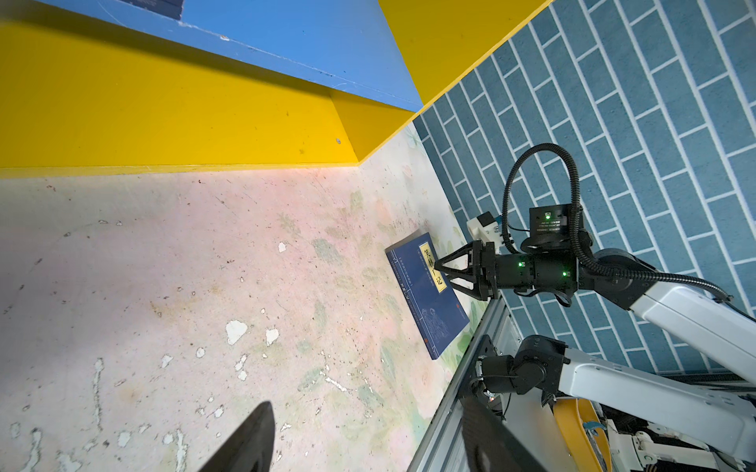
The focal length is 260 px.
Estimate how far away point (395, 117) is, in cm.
39.2
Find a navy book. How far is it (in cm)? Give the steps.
Location: (431, 299)
Edges: (404, 240), (451, 341)
Size in the image = √((451 - 404)² + (341 - 240)²) = 111 px
True size ≈ 19.2 cm
Distance from the camera = focal length × true size / size in the image = 260 × 19.2 / 111 = 45.0 cm
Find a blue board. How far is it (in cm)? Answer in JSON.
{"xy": [327, 41], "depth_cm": 23.9}
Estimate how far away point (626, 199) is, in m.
0.563
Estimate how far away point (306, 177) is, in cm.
36.9
